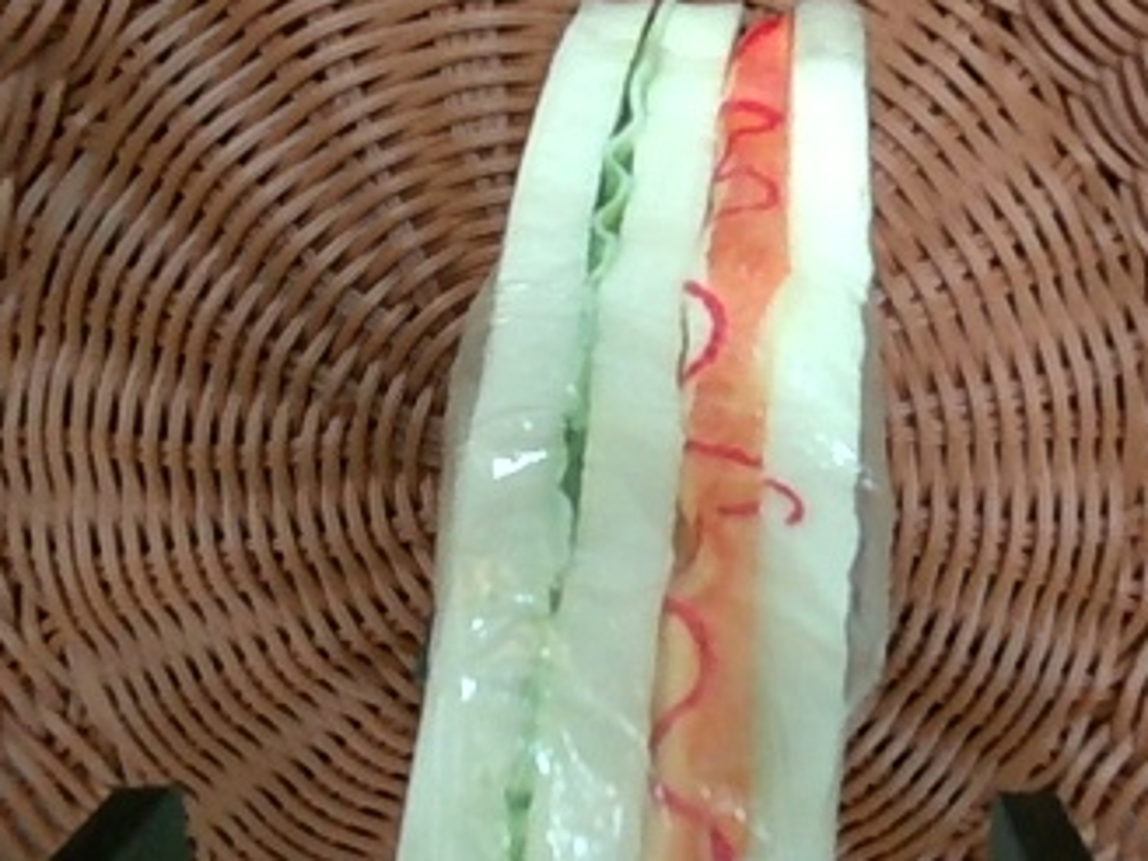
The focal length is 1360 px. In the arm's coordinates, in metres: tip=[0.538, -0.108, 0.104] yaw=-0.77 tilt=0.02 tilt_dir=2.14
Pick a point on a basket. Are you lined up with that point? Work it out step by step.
Basket: pixel (64, 218)
Where the gripper would land: (598, 813)
Gap right in the image: about -0.103 m
Gap up in the image: about 0.069 m
Image right, in the arm's axes = (cos(yaw), sin(yaw)) = (cos(-0.77), sin(-0.77)) = (0.718, -0.696)
Image up, in the arm's axes = (-sin(yaw), cos(yaw)) = (0.696, 0.718)
Move = gap right * image right + gap up * image up = -0.103 * (0.718, -0.696) + 0.069 * (0.696, 0.718) = (-0.026, 0.121) m
Target = tip + move = (0.538, -0.108) + (-0.026, 0.121) = (0.512, 0.013) m
Length of the move = sqrt((-0.026)^2 + 0.121^2) = 0.124 m
Lined up (within 0.02 m)? 0.124 >= 0.02, so no
